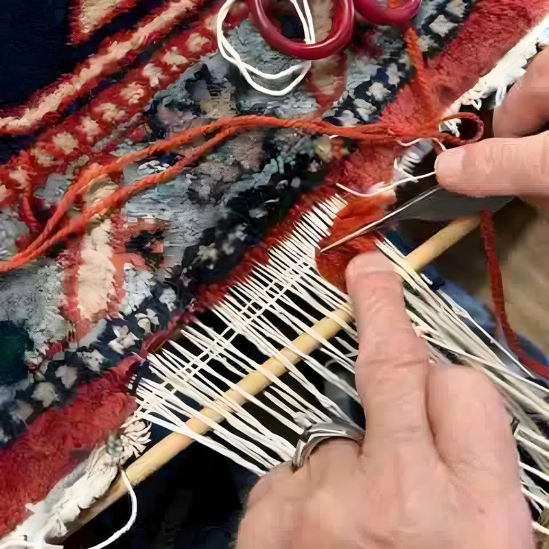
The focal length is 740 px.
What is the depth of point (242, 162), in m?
0.243
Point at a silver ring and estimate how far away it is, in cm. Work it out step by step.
Location: (322, 436)
Opposite edges: (291, 459), (354, 425)
Span in the image = √((354 − 291)² + (459 − 425)²) = 72 px
True span ≈ 2.1 cm
Depth = focal length × true span ÷ span in the image = 740 × 2.1 ÷ 72 = 21.6 cm
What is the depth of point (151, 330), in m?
0.235
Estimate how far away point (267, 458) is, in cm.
22.8
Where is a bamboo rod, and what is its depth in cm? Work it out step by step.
Location: (261, 380)
Opposite edges: (69, 531), (475, 215)
Span in the image = √((475 − 69)² + (531 − 215)²) = 514 px
True span ≈ 15.9 cm
Depth = focal length × true span ÷ span in the image = 740 × 15.9 ÷ 514 = 22.9 cm
